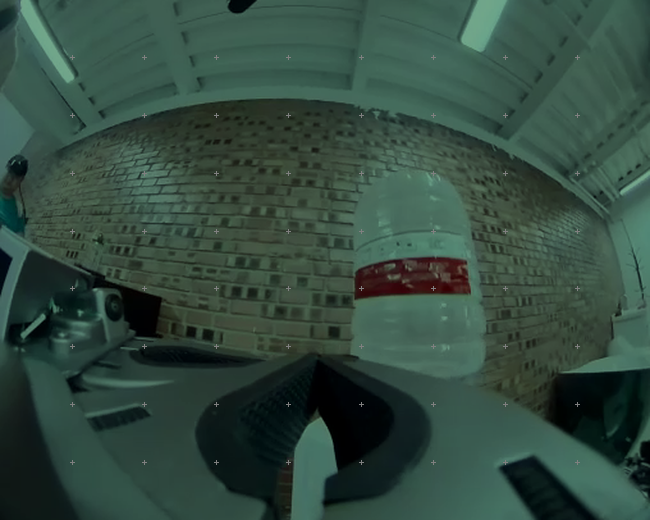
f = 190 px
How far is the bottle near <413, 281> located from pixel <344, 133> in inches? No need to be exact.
42
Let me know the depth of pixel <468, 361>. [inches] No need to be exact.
8
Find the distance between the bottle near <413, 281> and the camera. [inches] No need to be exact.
10
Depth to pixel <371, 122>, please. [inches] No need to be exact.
42
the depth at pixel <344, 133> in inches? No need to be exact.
40
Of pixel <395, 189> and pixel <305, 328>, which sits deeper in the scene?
pixel <305, 328>
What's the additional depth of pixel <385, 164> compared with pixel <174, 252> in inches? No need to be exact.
10
